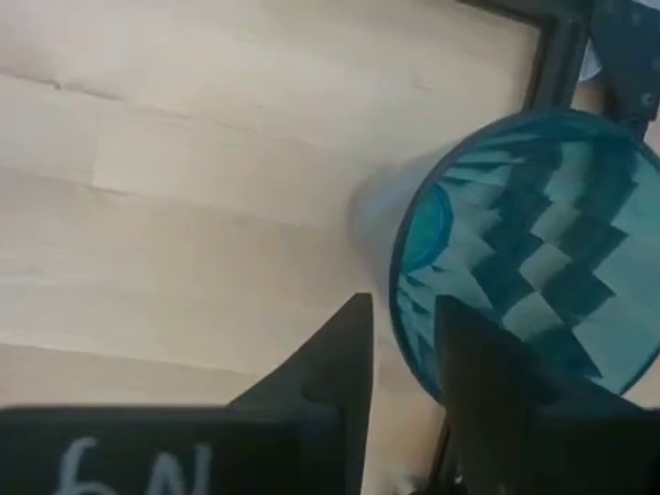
Say the depth of the point at [161, 180]. Reply in plain English.
I'd estimate 25.3 cm.
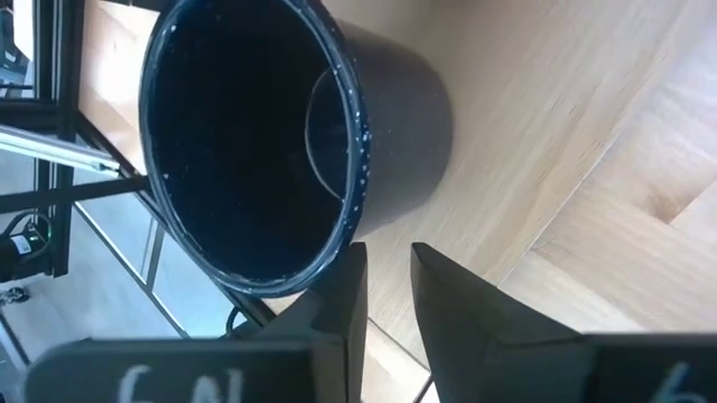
Say the depth of the point at [601, 190]. Reply in plain English.
I'd estimate 17.8 cm.
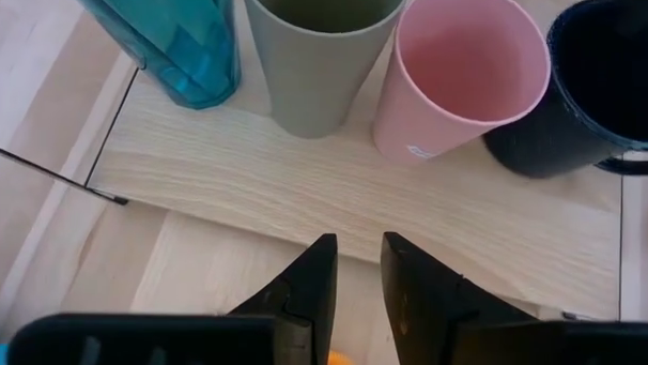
Say the depth of the point at [394, 148]. Reply in plain English.
I'd estimate 24.1 cm.
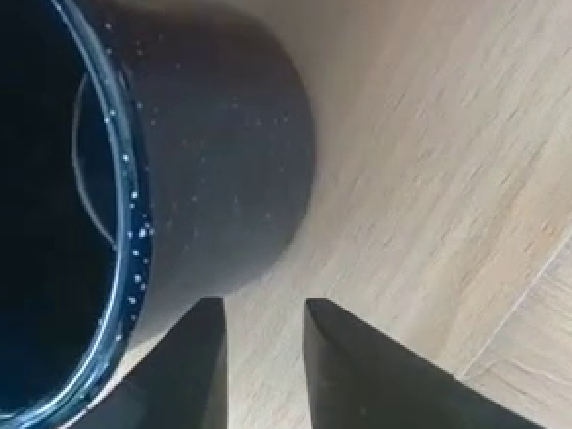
Say the depth of the point at [288, 198]. Reply in plain English.
I'd estimate 17.2 cm.
